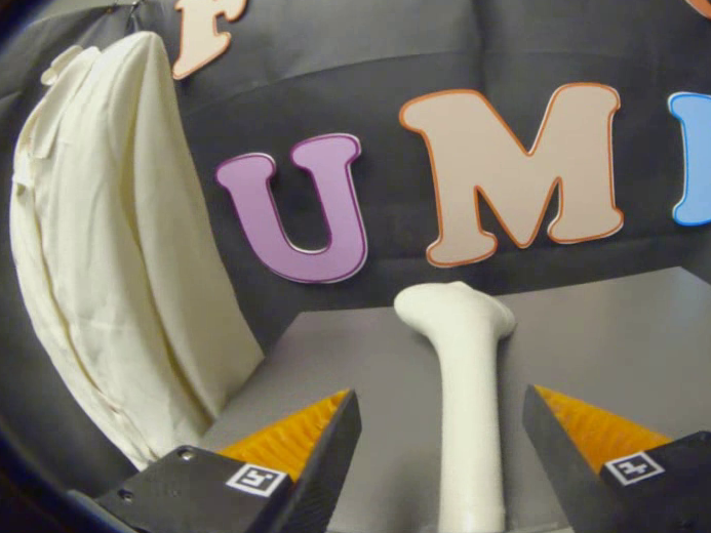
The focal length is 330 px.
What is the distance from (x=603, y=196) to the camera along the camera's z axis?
15.80 inches

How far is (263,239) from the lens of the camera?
2.030 ft

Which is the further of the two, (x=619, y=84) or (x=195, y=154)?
(x=195, y=154)

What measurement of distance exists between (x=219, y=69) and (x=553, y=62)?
591 millimetres

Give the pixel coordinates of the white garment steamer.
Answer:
(464,408)

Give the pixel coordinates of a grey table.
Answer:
(652, 356)

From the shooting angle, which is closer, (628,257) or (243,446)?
(243,446)

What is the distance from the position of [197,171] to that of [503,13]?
63.5cm

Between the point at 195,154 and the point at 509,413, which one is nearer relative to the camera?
the point at 509,413

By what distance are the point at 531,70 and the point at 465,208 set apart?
0.912 ft

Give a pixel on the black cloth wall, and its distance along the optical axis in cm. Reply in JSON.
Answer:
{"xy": [415, 70], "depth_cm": 40.7}

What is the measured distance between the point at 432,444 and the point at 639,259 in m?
0.517

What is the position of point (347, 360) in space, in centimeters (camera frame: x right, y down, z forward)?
(-1.3, 11.3, 33.9)

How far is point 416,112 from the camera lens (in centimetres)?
43.3

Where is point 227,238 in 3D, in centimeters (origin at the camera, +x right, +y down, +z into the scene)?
(-26.7, -6.1, 64.0)

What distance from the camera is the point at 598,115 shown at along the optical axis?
349mm

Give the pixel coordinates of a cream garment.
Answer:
(109,243)

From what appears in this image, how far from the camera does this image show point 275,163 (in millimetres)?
537

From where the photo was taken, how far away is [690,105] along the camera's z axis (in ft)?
0.874

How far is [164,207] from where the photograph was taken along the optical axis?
0.234m

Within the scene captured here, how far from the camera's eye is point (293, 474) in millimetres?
82
